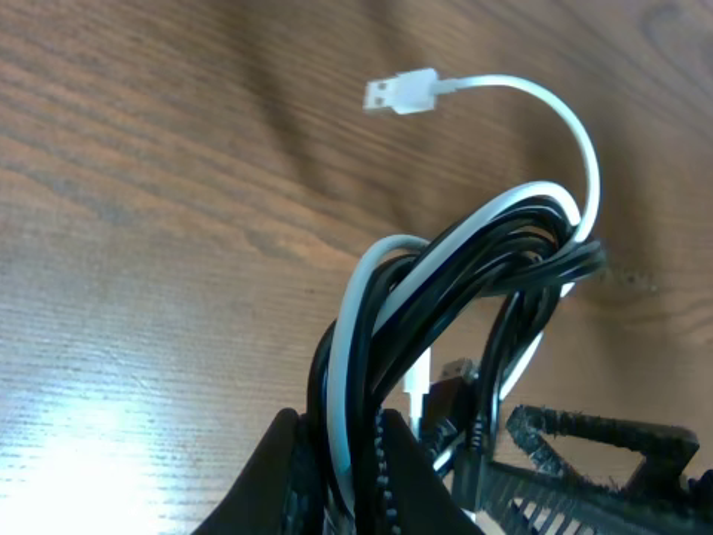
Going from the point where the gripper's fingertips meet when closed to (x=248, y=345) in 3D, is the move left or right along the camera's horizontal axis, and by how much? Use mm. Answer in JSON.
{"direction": "left", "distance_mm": 62}

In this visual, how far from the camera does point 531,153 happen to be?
374mm

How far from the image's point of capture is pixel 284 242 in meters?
0.293

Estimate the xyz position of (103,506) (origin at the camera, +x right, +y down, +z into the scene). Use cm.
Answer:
(-14.2, 13.4, 26.4)

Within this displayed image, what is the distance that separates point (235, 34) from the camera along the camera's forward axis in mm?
266

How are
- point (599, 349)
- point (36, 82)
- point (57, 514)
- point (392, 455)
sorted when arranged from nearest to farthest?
point (392, 455), point (36, 82), point (57, 514), point (599, 349)

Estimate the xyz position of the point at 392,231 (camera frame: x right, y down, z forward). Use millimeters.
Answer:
(24, -24, 327)

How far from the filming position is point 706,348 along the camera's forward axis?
20.14 inches

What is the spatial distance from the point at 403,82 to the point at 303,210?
0.108m

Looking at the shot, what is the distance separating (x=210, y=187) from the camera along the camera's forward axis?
270 mm

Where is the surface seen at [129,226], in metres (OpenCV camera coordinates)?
(-0.121, -0.022, 0.254)

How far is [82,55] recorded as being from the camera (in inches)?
9.24

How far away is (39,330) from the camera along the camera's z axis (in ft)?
0.787

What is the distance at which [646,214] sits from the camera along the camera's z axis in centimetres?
44.4

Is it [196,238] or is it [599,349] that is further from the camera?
[599,349]

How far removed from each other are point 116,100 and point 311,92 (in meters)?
0.109

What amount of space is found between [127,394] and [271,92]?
189 millimetres

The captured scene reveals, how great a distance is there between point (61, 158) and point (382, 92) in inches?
7.44

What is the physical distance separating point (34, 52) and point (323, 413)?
24.1 centimetres

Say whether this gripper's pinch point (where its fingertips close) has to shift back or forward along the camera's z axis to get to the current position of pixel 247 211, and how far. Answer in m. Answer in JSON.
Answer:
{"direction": "forward", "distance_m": 0.186}

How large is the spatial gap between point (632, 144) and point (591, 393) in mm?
221

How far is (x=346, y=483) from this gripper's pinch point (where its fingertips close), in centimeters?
1.1

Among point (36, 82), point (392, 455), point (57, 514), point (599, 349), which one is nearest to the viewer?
point (392, 455)

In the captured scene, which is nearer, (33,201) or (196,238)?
(33,201)

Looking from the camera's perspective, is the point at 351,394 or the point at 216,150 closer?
the point at 351,394

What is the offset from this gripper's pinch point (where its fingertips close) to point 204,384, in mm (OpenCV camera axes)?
(-86, 35, 186)

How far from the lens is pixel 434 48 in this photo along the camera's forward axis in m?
0.324
